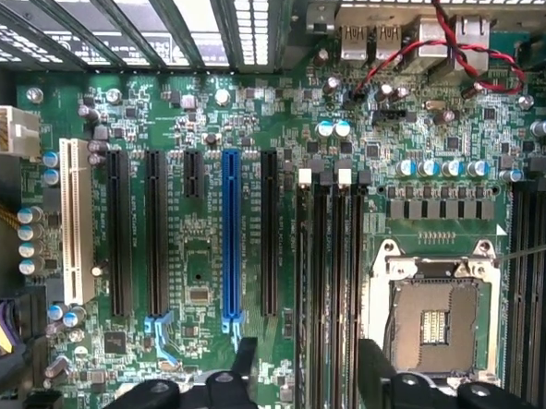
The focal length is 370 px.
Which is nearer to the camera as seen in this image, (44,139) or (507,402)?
(507,402)

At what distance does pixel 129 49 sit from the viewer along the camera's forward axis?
0.17 metres

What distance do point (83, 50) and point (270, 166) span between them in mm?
105

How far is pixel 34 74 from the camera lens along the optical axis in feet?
0.65

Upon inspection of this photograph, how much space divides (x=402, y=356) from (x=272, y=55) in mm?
180

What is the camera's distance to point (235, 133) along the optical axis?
20.2 cm

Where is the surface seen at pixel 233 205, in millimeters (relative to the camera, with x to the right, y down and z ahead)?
(-21, 1, 197)

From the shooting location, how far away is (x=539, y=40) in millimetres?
190

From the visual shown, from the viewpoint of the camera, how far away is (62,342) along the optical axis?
20.4 cm

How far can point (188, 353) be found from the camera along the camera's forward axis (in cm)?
20.6

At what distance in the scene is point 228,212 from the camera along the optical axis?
0.645 feet

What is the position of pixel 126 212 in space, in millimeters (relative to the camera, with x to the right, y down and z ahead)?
(-80, 5, 199)

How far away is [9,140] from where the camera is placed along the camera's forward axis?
6.90 inches

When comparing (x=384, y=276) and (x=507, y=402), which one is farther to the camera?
(x=384, y=276)

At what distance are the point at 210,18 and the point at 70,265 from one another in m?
0.14

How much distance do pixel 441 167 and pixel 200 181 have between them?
13.6 cm

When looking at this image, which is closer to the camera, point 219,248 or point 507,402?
point 507,402

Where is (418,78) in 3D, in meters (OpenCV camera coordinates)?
(0.082, -0.070, 0.202)

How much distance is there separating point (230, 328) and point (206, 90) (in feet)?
0.43

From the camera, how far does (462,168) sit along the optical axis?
0.650 feet

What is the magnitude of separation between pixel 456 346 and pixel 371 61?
0.17 m
